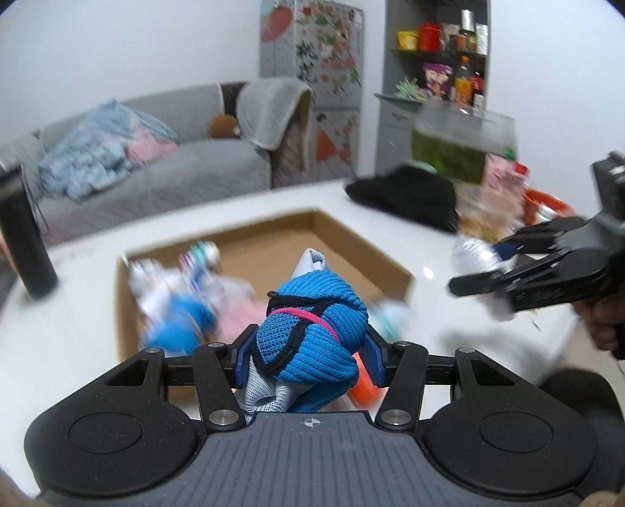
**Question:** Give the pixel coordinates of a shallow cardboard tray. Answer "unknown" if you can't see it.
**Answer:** column 274, row 241

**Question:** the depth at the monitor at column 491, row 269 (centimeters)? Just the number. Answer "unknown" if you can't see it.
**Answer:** unknown

